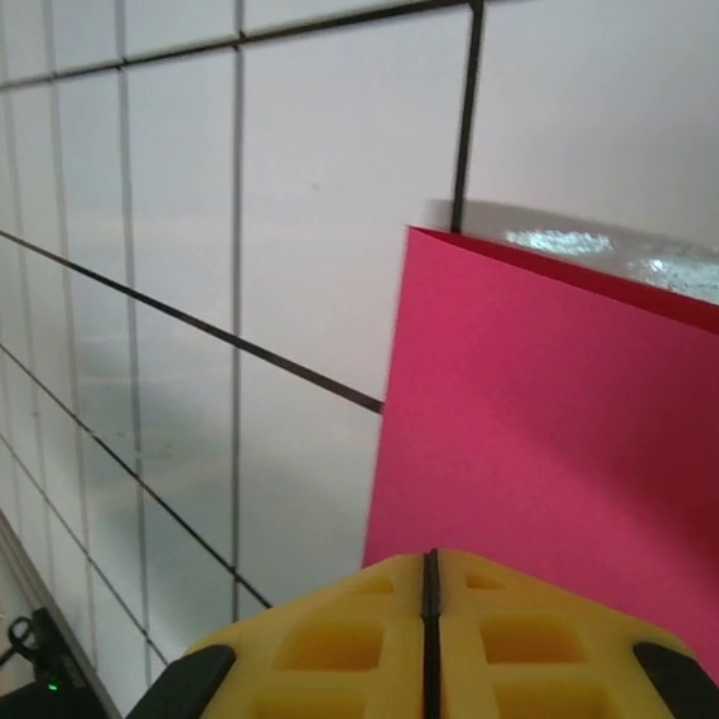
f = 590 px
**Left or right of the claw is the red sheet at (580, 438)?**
right

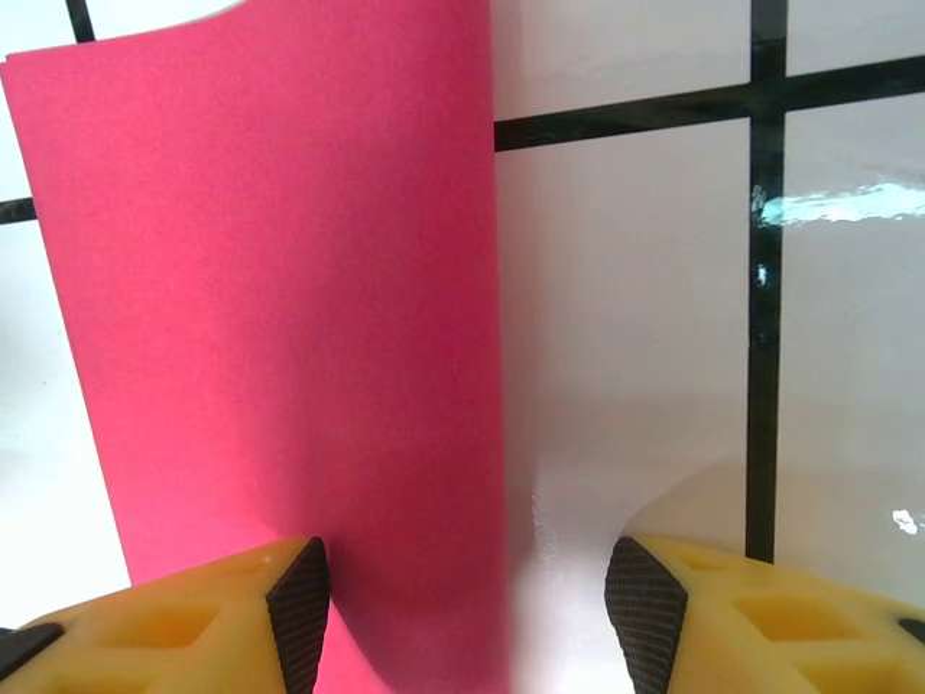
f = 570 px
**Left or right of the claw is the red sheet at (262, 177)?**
left

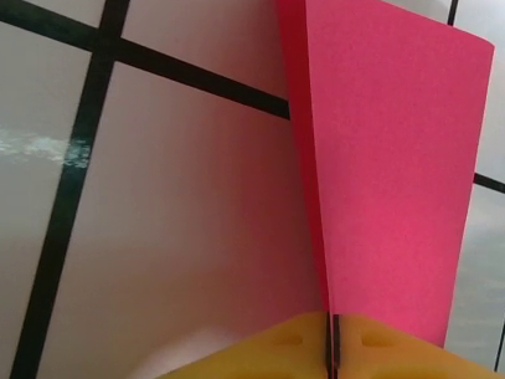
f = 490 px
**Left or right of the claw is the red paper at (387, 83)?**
right

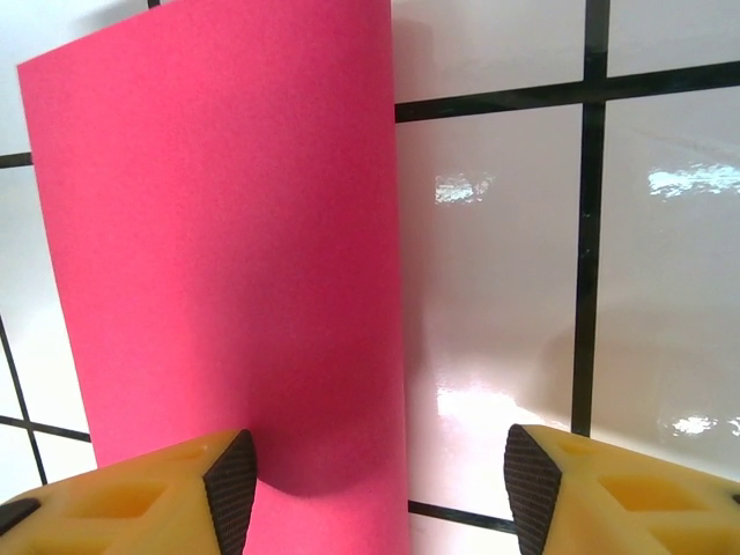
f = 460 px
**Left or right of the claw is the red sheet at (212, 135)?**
left

